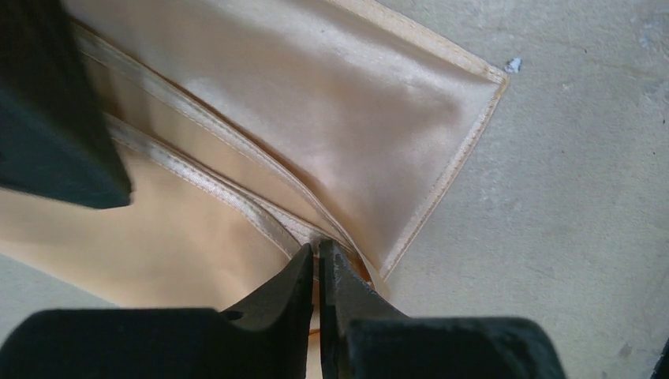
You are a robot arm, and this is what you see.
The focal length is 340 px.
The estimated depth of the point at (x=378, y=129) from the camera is 13.1 cm.
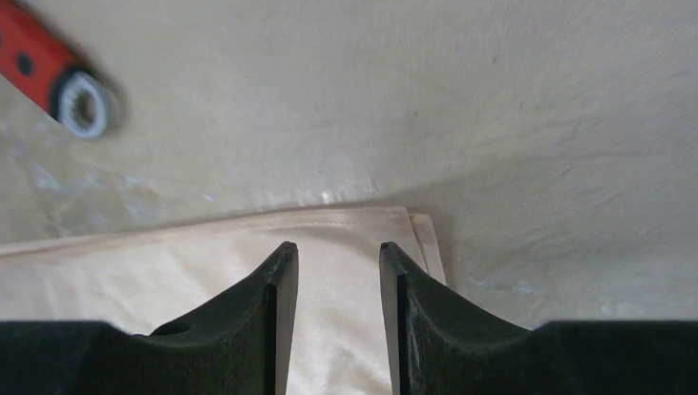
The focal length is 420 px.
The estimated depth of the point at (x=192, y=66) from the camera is 19.5 cm.
